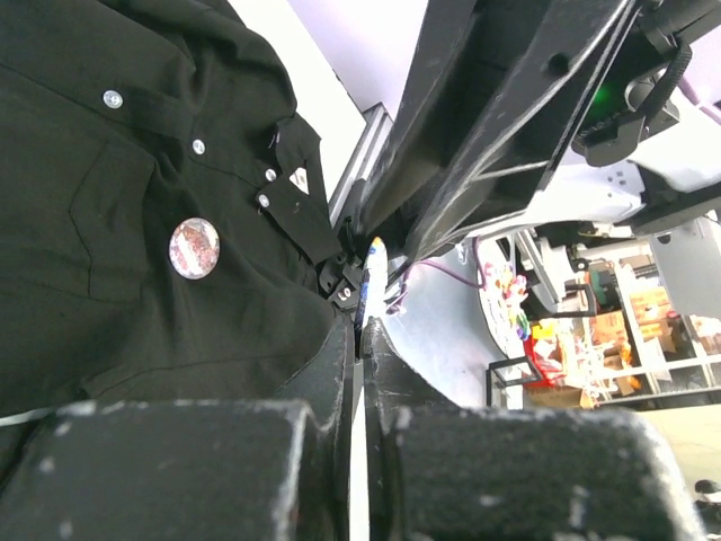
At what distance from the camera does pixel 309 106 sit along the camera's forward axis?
52.5cm

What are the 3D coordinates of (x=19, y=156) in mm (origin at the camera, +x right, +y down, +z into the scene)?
(-191, -65, 241)

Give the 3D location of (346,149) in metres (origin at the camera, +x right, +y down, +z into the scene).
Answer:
(-0.024, -0.163, 0.576)

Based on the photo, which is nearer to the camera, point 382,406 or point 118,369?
point 382,406

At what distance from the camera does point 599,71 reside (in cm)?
16.9

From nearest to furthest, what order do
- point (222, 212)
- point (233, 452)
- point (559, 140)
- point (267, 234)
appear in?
point (233, 452), point (559, 140), point (222, 212), point (267, 234)

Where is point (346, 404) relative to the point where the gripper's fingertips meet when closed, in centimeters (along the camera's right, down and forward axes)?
(-0.1, 0.6, -6.9)

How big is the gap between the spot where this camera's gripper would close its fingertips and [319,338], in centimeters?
23.9

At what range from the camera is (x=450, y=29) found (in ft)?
0.526

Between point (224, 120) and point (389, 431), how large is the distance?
39.5cm

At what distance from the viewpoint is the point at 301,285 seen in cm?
40.8

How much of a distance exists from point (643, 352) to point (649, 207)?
3.934 m

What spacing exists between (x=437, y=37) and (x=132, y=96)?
243 mm

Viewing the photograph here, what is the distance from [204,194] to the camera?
0.345 metres

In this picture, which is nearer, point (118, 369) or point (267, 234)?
point (118, 369)

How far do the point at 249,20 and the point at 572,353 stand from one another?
3.807 meters

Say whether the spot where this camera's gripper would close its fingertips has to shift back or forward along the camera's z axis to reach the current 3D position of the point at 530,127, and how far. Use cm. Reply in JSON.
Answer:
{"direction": "forward", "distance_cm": 2.1}

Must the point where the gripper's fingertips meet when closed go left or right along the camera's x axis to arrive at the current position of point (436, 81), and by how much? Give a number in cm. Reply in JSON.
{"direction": "right", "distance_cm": 2.8}

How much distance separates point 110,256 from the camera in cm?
26.6

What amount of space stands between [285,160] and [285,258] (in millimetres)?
99

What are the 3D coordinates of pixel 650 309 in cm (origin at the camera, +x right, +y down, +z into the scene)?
(257.6, 31.7, 392.7)

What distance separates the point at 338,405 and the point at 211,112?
36.1 centimetres

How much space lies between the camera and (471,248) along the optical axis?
855mm

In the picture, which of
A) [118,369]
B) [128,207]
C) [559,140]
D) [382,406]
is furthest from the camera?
[128,207]

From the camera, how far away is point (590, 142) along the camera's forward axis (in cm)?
25.7

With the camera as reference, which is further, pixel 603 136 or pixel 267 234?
pixel 267 234

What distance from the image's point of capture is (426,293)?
0.639 m
